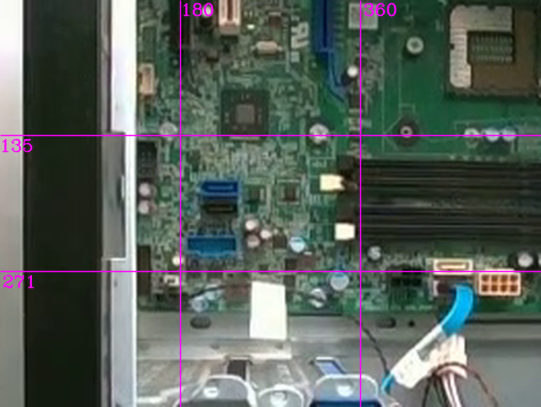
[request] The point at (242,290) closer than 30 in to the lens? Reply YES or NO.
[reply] YES
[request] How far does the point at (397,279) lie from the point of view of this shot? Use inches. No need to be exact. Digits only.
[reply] 14
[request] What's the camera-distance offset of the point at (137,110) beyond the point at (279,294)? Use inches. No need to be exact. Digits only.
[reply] 2
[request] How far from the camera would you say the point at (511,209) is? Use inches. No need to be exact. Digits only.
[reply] 14
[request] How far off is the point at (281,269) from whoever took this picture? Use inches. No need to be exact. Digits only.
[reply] 14
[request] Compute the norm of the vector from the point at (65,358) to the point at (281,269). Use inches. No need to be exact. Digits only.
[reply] 7
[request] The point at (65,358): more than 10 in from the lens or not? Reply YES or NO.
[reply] NO
